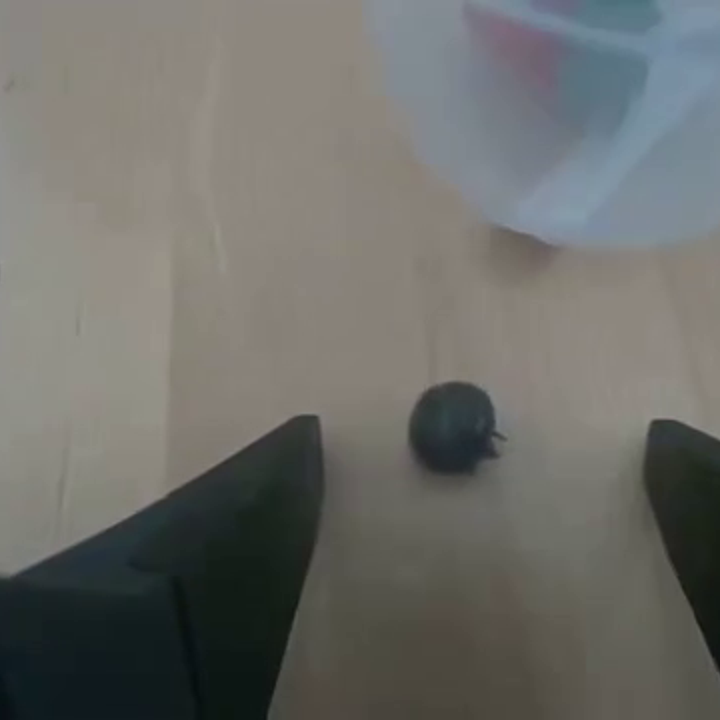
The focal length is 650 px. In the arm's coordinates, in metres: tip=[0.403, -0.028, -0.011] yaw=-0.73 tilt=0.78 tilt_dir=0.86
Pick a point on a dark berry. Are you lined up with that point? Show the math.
Dark berry: pixel (453, 425)
Going straight down, the gripper lands at: (494, 469)
Offset right in the image ≈ -0.007 m
Offset up in the image ≈ 0.006 m
Image right, in the arm's axes = (cos(yaw), sin(yaw)) = (cos(-0.73), sin(-0.73)) = (0.745, -0.667)
Image up, in the arm's axes = (-sin(yaw), cos(yaw)) = (0.667, 0.745)
Move = offset right × image right + offset up × image up = -0.007 × (0.745, -0.667) + 0.006 × (0.667, 0.745) = (-0.001, 0.009) m
New position = tip + move = (0.403, -0.028) + (-0.001, 0.009) = (0.402, -0.019) m
Length of the move = √((-0.001)² + 0.009²) = 0.009 m
Lined up (within 0.02 m)? 0.009 < 0.02, so yes
